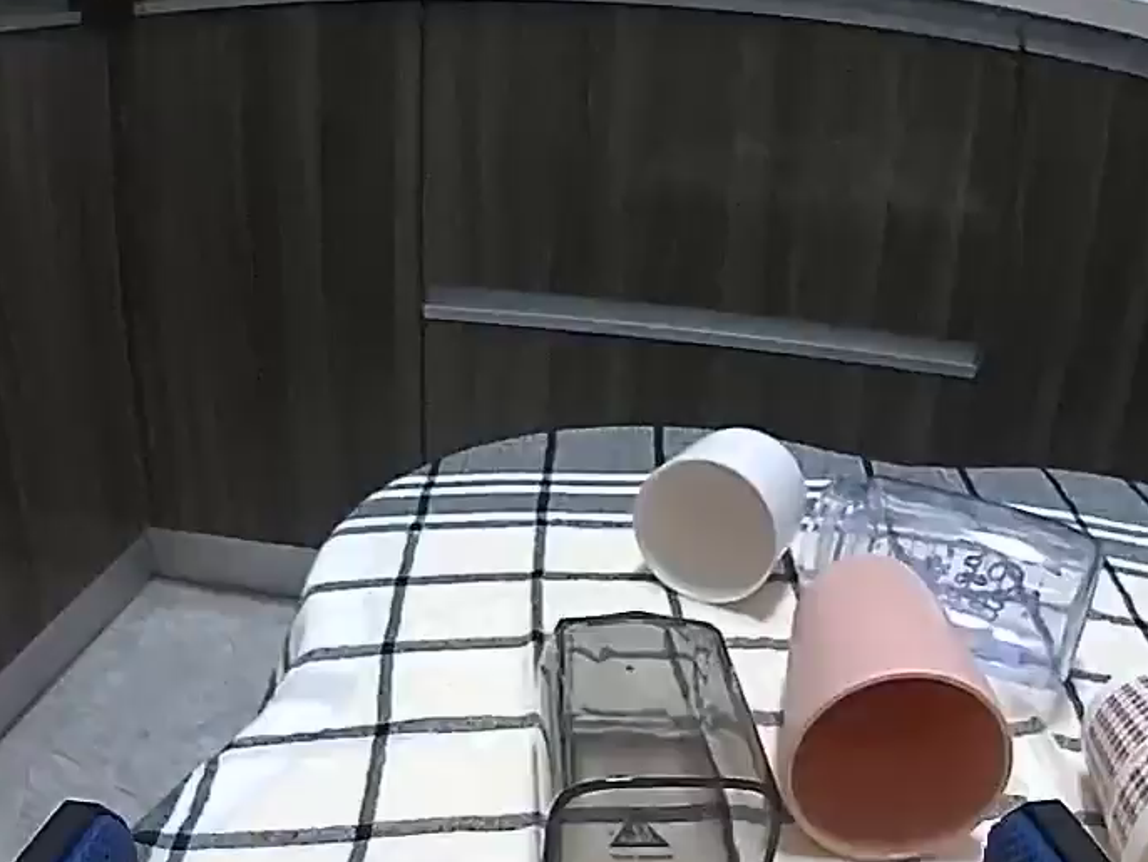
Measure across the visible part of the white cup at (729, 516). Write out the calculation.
Real size ≈ 7.1 cm
Opposite edges: (642, 484), (794, 541)
Size in pixels = √((794 − 642)² + (541 − 484)²) = 162 px
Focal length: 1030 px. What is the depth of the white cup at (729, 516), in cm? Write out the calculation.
Depth = focal length × real size / size in pixels = 1030 × 7.1 / 162 = 45.1 cm
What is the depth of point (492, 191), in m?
1.023
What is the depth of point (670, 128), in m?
0.962
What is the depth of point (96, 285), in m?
1.082
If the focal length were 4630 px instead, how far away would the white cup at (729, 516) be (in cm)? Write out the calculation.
Depth = focal length × real size / size in pixels = 4630 × 7.1 / 162 = 202.9 cm
